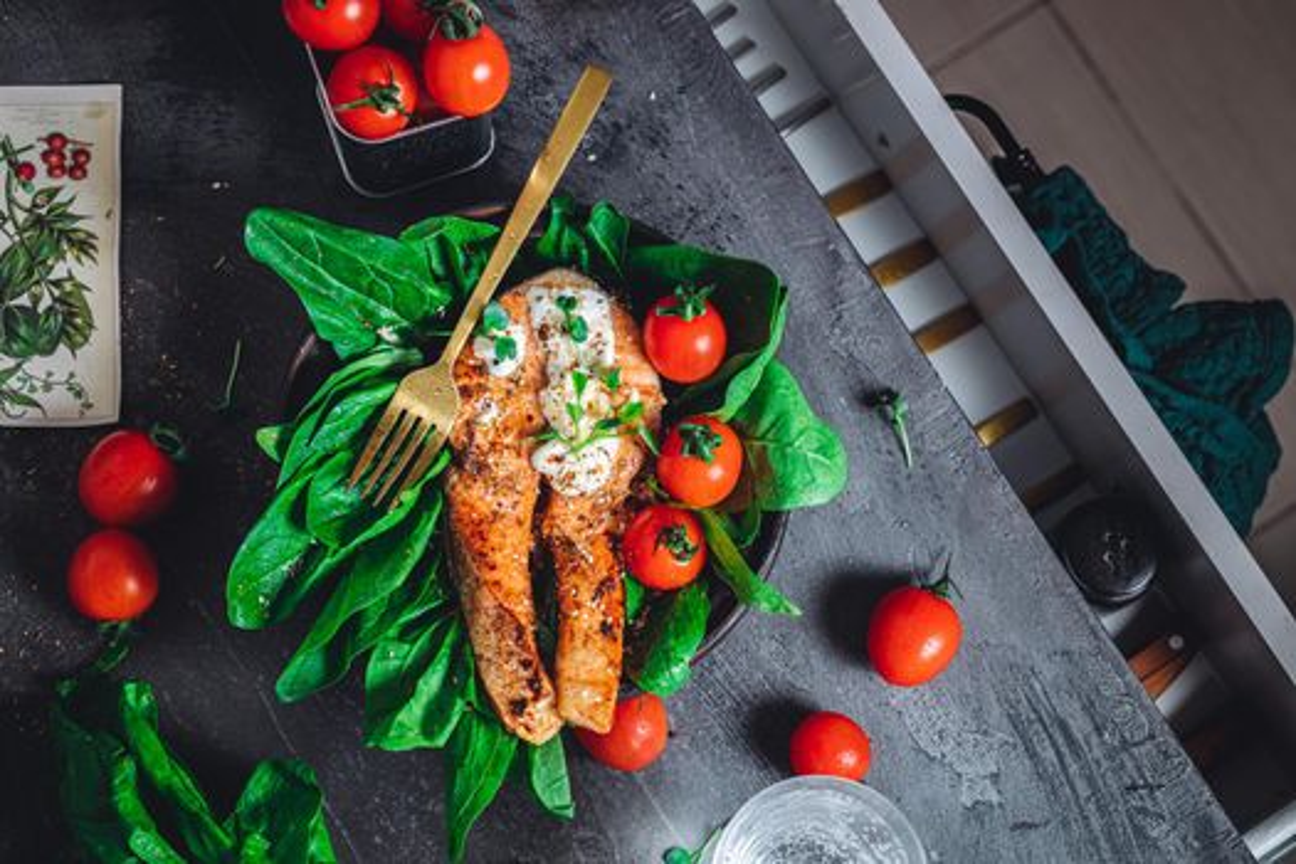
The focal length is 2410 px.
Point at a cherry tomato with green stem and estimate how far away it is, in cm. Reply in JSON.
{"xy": [914, 633], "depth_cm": 94.7}
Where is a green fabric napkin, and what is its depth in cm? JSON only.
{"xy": [1176, 344], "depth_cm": 109.2}
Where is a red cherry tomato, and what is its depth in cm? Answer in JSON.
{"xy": [127, 480], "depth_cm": 94.8}
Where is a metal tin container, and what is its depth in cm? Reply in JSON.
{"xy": [403, 146], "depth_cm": 94.4}
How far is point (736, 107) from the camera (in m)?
0.997
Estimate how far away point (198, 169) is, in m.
0.986
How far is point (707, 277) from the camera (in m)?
0.917
